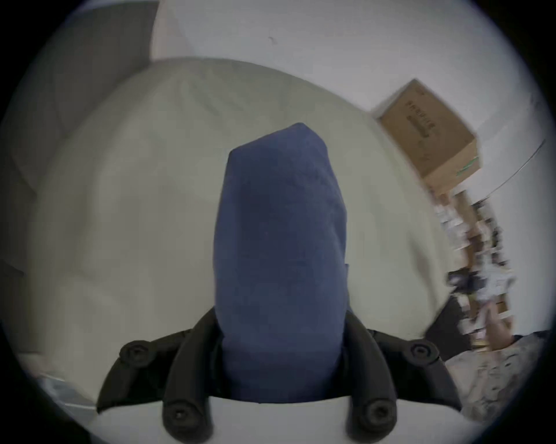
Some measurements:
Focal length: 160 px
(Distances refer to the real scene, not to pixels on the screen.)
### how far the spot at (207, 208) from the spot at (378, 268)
31.3 centimeters

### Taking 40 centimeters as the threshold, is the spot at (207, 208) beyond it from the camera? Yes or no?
No

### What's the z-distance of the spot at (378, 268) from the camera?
27.1 centimeters

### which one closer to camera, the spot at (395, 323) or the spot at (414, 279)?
The spot at (395, 323)

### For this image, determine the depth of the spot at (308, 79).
69.3 centimeters

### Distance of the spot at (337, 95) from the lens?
79.1 centimeters

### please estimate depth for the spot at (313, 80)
69.9 centimeters

